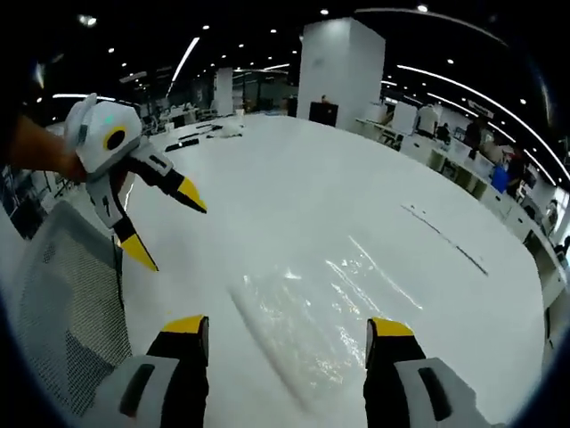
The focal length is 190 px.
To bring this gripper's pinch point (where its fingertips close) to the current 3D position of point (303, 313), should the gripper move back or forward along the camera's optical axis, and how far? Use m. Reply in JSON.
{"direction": "forward", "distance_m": 0.073}

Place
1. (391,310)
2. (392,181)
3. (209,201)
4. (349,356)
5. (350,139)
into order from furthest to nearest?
(350,139), (392,181), (209,201), (391,310), (349,356)

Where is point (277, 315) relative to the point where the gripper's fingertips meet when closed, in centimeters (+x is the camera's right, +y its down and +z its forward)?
(-2.1, 4.3, 7.0)

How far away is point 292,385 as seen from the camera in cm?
13.6

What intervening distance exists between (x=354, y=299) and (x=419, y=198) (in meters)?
0.414

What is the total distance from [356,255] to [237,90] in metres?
6.153

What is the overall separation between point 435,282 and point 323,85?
2885 mm

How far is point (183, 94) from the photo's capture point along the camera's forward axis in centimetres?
389.0

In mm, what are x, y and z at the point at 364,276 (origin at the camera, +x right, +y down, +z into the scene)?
(110, 67, 241)

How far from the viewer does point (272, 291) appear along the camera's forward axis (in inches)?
8.72

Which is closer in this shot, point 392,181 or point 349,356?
point 349,356

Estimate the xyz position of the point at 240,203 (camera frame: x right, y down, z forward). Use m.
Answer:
(-0.088, -0.049, 0.360)

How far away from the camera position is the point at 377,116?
1.895 metres

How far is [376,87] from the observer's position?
2.100 m

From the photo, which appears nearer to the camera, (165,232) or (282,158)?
(165,232)

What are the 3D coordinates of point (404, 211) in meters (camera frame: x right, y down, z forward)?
(0.279, -0.040, 0.377)

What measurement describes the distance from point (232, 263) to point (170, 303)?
0.103 metres

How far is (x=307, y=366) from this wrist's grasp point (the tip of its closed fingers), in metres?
0.087

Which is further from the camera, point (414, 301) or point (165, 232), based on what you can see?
point (165, 232)

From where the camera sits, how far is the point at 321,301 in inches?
8.36

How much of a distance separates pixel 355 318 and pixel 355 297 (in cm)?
3.1

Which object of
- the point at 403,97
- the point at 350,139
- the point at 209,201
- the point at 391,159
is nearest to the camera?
the point at 209,201

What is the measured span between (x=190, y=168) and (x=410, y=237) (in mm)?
595

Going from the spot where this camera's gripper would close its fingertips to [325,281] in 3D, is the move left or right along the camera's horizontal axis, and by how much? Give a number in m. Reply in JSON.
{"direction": "right", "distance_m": 0.041}

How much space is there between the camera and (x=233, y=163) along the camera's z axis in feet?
1.711

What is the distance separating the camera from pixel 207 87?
13.440 feet

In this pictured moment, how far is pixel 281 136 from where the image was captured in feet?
2.627
